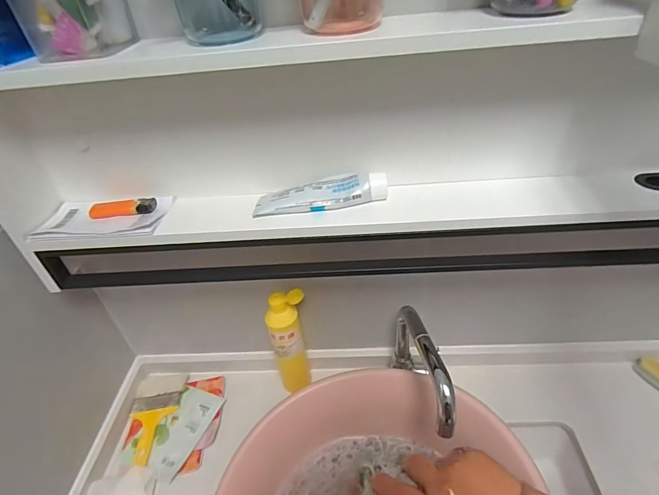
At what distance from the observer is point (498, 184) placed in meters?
0.53

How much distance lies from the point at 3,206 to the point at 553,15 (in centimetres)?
63.0

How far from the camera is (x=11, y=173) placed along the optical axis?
0.48 m

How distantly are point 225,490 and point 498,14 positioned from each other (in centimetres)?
68.0

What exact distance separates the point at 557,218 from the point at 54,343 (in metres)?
0.72

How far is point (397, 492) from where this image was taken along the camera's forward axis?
1.143 feet

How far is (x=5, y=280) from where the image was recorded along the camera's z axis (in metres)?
0.52

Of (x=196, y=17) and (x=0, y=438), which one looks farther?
(x=0, y=438)

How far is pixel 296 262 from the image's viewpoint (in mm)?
693

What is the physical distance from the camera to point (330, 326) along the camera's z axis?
2.932ft

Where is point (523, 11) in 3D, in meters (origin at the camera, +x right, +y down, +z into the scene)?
(0.180, -0.219, 0.364)

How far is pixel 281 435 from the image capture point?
63.4 centimetres

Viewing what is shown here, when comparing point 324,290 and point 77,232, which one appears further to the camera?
point 324,290

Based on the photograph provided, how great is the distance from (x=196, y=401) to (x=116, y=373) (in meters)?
0.16

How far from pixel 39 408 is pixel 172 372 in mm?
239

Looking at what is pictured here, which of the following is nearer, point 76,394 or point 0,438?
point 0,438

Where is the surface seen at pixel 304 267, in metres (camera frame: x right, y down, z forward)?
(-0.043, 0.034, 0.699)

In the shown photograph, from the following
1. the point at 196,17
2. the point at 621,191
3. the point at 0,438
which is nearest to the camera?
the point at 196,17

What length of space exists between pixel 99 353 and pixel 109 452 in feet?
0.54

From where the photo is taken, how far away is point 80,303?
25.55 inches

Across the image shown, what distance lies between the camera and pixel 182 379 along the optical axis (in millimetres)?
790

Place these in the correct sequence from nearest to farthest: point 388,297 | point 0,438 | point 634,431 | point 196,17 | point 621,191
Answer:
point 196,17 → point 621,191 → point 0,438 → point 634,431 → point 388,297

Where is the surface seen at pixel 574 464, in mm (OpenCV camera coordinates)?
(396, 350, 643)
